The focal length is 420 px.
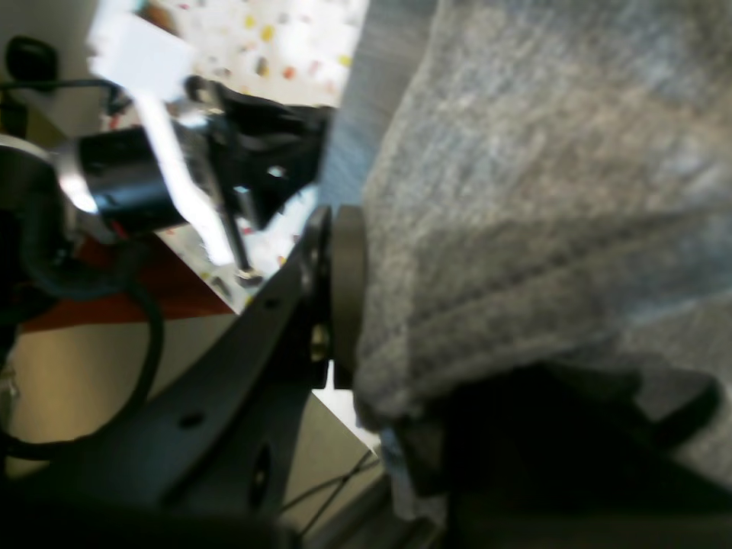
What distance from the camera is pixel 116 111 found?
1.458 feet

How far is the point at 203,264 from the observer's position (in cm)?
37.4

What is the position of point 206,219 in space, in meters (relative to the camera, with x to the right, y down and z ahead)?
(-0.079, -0.027, 0.207)

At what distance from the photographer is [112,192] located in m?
0.216

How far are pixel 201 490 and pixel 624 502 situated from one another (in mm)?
49

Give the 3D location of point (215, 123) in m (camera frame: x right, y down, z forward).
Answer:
(-0.074, -0.074, 0.206)

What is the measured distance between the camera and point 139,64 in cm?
20.2

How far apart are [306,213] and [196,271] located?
138 millimetres

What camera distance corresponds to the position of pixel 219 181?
20.8cm

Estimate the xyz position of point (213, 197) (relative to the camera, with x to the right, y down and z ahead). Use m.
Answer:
(-0.075, -0.038, 0.206)

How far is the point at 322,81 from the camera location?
0.930 ft

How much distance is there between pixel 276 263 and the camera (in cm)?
33.0

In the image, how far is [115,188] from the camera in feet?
0.707

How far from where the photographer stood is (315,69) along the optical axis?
287mm

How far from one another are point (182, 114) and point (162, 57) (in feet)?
0.097
